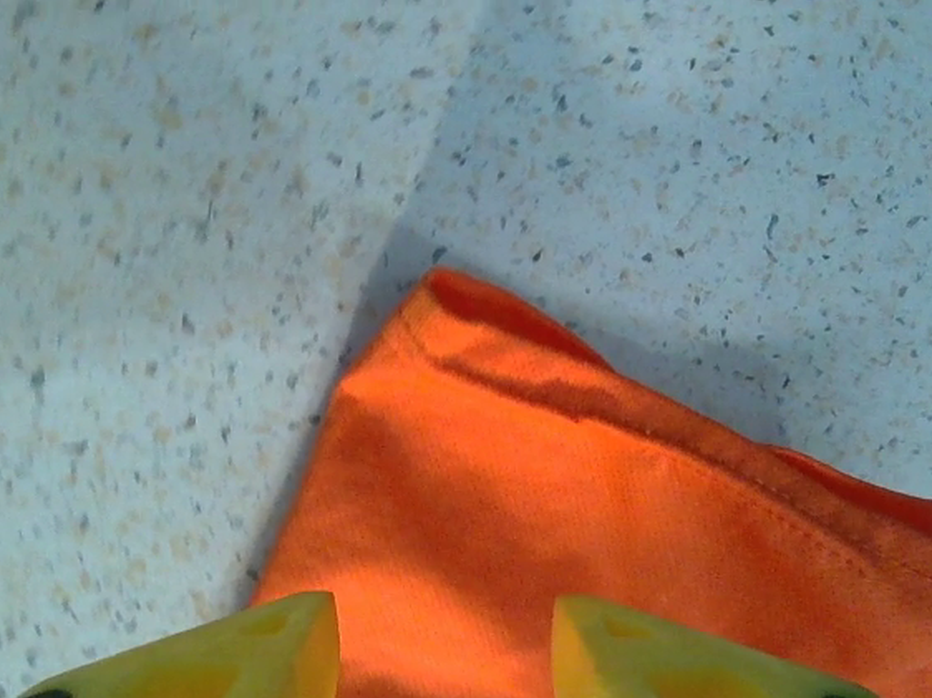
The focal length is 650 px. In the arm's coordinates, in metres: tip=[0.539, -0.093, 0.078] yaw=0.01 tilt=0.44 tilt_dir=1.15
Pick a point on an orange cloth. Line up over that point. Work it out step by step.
Orange cloth: pixel (491, 476)
Where the gripper would land: (397, 525)
Offset right in the image ≈ 0.022 m
Offset up in the image ≈ 0.010 m
Image right, in the arm's axes = (cos(yaw), sin(yaw)) = (cos(0.01), sin(0.01)) = (1.000, 0.010)
Image up, in the arm's axes = (-sin(yaw), cos(yaw)) = (-0.010, 1.000)
Move = offset right × image right + offset up × image up = 0.022 × (1.000, 0.010) + 0.010 × (-0.010, 1.000) = (0.022, 0.010) m
Goal = tip + move = (0.539, -0.093) + (0.022, 0.010) = (0.561, -0.083) m
Distance to move = √(0.022² + 0.010²) = 0.024 m
Lined up before the move (within 0.02 m)? 0.024 ≥ 0.02, so no
